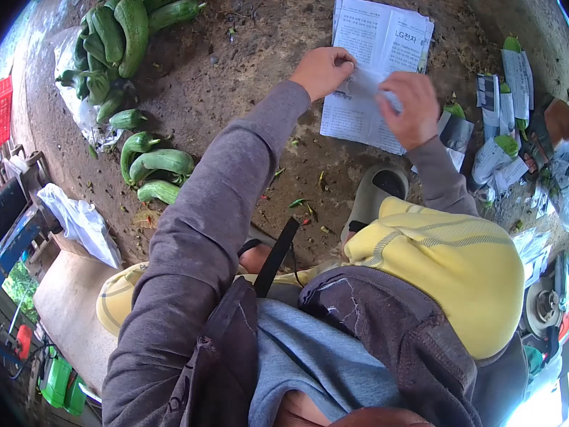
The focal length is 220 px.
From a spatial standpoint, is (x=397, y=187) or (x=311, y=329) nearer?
(x=311, y=329)

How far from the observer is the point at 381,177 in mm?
411

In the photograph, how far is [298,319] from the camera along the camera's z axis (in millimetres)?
182

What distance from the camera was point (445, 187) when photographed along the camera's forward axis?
0.252 metres

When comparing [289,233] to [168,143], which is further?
[168,143]

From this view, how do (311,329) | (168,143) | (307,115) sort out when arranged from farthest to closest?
1. (168,143)
2. (307,115)
3. (311,329)

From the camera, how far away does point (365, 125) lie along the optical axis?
37.2 cm

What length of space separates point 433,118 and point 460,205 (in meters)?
0.130

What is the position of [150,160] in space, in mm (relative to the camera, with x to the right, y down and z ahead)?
(-327, -129, 458)

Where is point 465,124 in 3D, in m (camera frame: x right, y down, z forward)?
(0.333, -0.168, 0.284)

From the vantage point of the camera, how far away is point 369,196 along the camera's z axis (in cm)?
43.2

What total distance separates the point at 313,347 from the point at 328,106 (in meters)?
0.382

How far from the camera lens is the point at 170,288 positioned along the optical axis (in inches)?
6.96

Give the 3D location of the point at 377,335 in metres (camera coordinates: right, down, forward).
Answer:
(0.052, 0.071, 0.105)

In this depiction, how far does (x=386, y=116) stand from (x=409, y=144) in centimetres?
5.1

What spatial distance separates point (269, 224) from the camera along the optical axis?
1.904 ft

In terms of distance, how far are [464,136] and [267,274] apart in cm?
43.4

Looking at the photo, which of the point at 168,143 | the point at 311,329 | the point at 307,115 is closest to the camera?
the point at 311,329

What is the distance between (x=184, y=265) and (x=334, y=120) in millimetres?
348

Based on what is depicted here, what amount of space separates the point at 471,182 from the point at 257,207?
53.2 cm

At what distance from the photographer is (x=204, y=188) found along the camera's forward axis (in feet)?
0.723

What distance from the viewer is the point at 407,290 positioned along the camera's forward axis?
0.113 metres
